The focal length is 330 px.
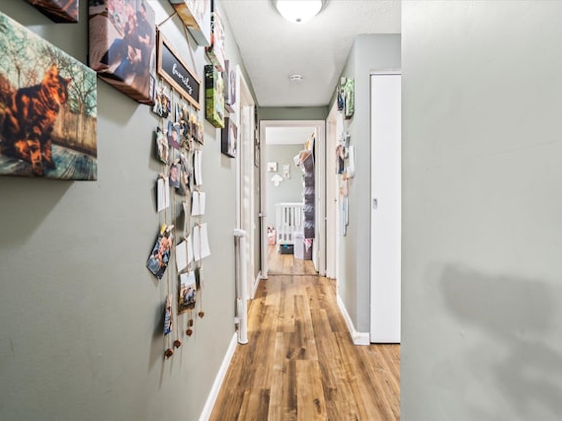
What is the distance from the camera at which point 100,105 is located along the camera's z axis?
0.71 m

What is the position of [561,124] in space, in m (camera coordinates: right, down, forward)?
(0.39, -0.12, 0.44)

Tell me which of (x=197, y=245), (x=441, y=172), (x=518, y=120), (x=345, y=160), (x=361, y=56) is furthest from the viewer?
(x=345, y=160)

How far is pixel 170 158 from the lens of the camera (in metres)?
1.09

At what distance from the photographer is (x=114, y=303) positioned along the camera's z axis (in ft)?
2.53

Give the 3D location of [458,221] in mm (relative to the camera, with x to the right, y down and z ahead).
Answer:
(400, 24, 722)

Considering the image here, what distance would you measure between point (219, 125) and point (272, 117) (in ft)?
8.91

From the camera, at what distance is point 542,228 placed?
1.57 feet

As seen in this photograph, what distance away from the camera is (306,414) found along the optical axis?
1.62 m

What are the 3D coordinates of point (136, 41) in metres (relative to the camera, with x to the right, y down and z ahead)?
(-0.33, -0.39, 0.76)

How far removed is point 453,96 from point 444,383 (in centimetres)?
68

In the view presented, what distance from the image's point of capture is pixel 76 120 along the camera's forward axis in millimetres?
567

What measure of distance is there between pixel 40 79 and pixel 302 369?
2031 mm

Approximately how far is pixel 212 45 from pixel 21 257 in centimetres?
139

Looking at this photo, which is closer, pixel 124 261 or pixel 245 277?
pixel 124 261

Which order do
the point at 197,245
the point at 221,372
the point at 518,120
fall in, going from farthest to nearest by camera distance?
the point at 221,372, the point at 197,245, the point at 518,120

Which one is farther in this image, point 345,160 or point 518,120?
point 345,160

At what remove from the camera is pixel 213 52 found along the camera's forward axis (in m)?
1.60

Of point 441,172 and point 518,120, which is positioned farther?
point 441,172

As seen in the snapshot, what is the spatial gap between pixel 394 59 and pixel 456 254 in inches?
80.7

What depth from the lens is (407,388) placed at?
1.03 m

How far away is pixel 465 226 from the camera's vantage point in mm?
693

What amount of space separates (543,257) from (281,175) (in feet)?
23.7
